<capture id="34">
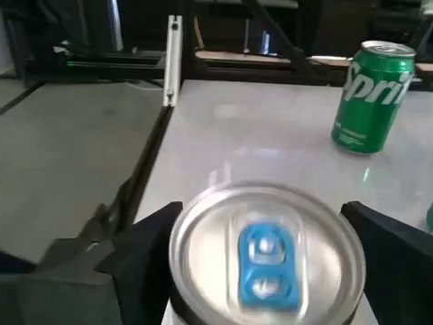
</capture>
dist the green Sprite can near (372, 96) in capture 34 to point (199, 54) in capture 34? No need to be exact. I get 36cm.
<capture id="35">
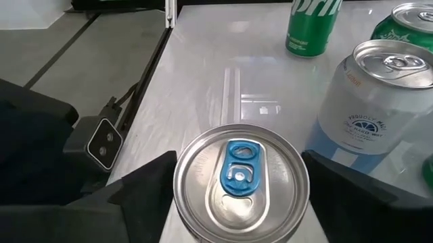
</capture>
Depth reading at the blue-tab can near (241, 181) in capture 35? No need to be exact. The camera is 8cm from the blue-tab can near (241, 181) in capture 35.
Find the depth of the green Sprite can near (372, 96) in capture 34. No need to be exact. It's roughly 30cm from the lens.
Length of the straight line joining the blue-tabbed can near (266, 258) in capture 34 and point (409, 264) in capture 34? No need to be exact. It's about 3cm.
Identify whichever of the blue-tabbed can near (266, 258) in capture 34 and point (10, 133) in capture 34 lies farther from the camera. I'd go with point (10, 133) in capture 34.
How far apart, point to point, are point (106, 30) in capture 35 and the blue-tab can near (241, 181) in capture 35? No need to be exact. About 259cm apart.
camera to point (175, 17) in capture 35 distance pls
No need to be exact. The depth is 46cm.
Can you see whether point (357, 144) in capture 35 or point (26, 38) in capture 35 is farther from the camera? The farther one is point (26, 38) in capture 35.
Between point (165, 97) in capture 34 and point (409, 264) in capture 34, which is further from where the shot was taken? Point (165, 97) in capture 34, by depth.
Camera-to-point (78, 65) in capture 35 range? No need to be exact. Looks like 183cm.
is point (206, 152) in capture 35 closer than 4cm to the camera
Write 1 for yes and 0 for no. 0
